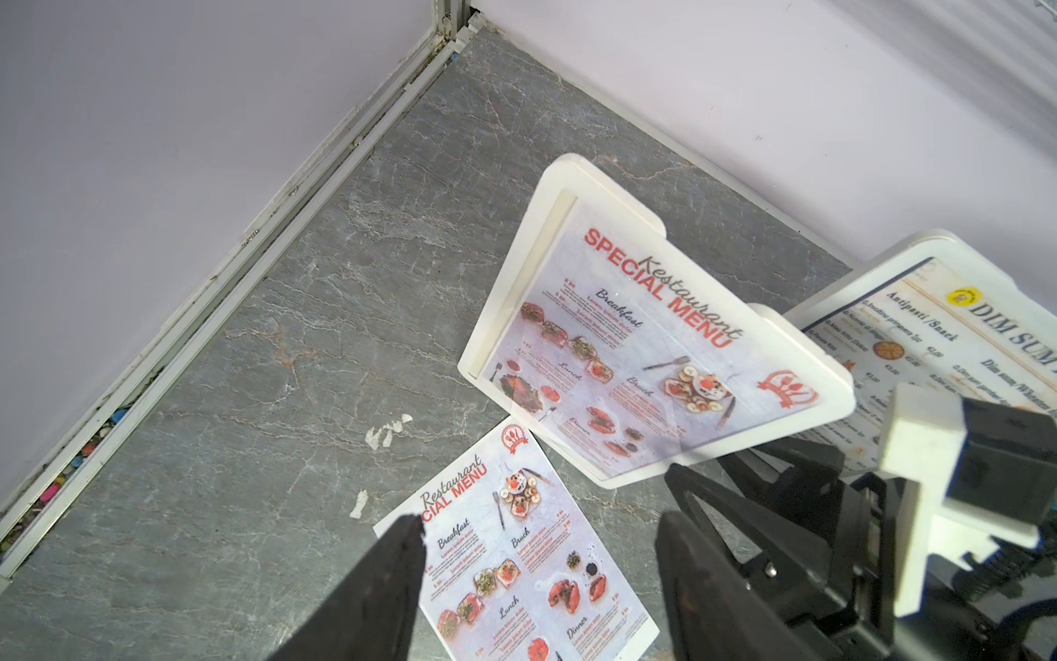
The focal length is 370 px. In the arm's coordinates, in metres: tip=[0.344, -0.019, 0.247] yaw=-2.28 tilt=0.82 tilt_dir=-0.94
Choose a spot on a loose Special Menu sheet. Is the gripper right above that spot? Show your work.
Loose Special Menu sheet: at (533, 560)
Going straight down, the gripper lands at: (466, 482)
Gap right in the picture ≈ 0.057 m
Gap up in the picture ≈ -0.058 m
Picture right, in the arm's axes = (cos(yaw), sin(yaw)) = (cos(-2.28), sin(-2.28)) = (-0.651, -0.759)
Picture up, in the arm's axes = (-sin(yaw), cos(yaw)) = (0.759, -0.651)
Move = gap right × picture right + gap up × picture up = 0.057 × (-0.651, -0.759) + (-0.058) × (0.759, -0.651) = (-0.081, -0.006) m
Target = tip + move = (0.344, -0.019) + (-0.081, -0.006) = (0.263, -0.025) m
Distance to move = √((-0.081)² + (-0.006)²) = 0.081 m
Lined up (within 0.02 m)? 0.081 ≥ 0.02, so no
